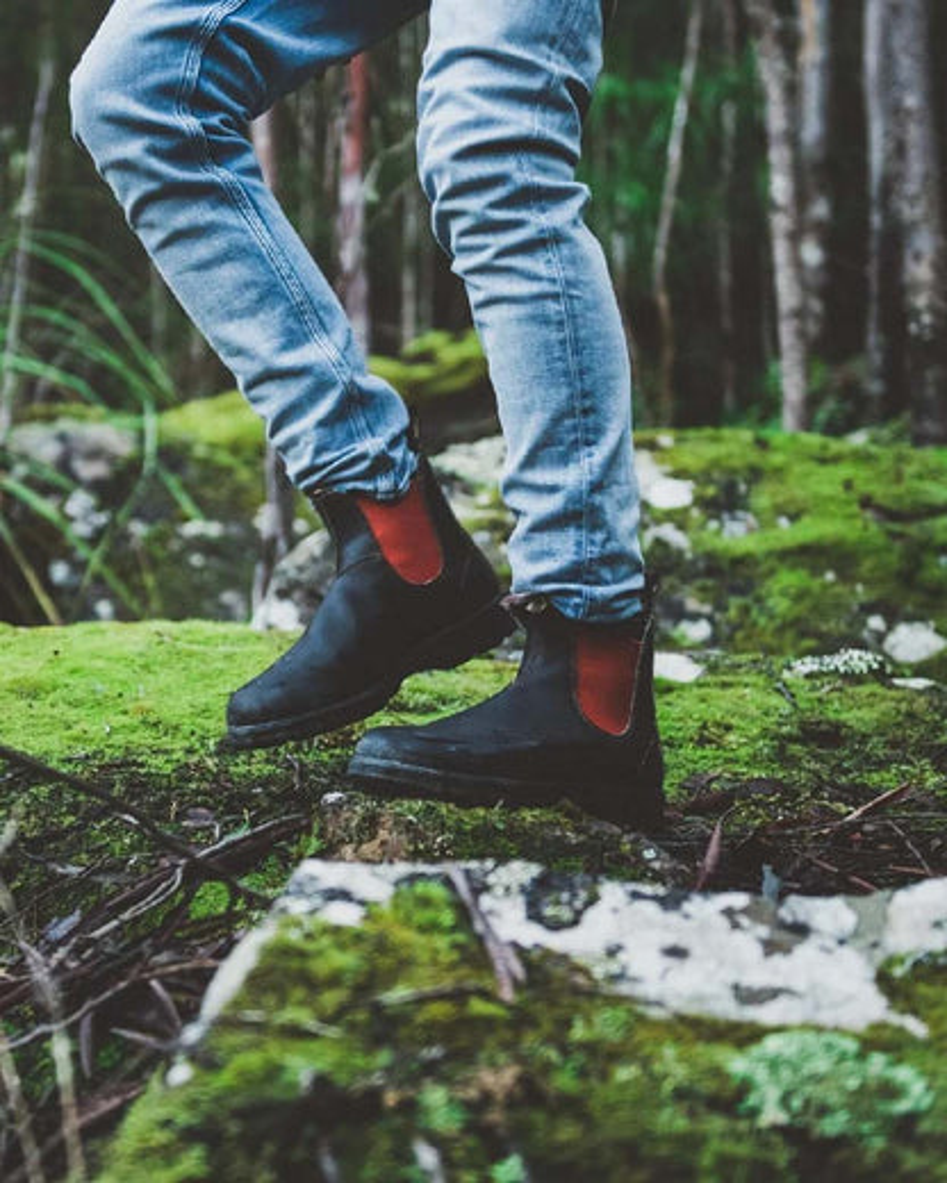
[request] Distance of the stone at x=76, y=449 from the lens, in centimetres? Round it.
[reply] 351 centimetres
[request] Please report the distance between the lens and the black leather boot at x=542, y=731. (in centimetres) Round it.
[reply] 162 centimetres
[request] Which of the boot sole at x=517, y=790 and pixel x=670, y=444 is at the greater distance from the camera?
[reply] pixel x=670, y=444
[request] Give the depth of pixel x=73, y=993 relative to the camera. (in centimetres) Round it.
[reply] 140 centimetres
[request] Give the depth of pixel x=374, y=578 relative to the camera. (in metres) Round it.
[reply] 1.73 metres
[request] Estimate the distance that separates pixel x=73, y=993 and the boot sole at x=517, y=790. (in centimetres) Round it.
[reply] 43 centimetres
